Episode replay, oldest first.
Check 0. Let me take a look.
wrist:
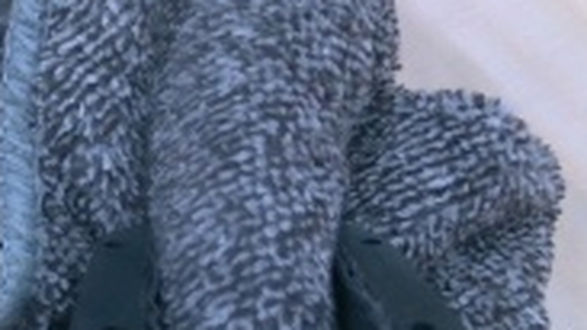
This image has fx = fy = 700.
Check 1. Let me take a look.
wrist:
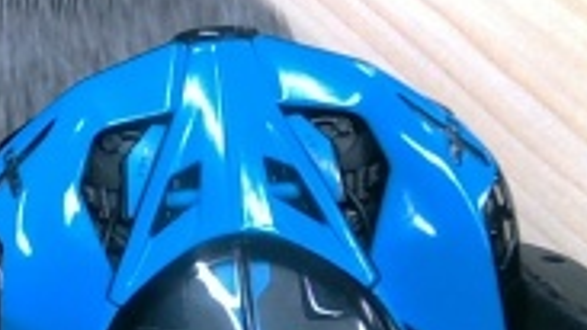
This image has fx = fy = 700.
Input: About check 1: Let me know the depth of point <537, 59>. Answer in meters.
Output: 0.228
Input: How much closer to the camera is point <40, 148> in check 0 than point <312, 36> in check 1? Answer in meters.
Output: 0.141
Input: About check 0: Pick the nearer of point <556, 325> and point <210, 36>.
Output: point <210, 36>
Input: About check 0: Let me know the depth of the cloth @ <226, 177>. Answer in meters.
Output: 0.083
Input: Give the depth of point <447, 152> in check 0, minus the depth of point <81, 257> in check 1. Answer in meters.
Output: 0.032
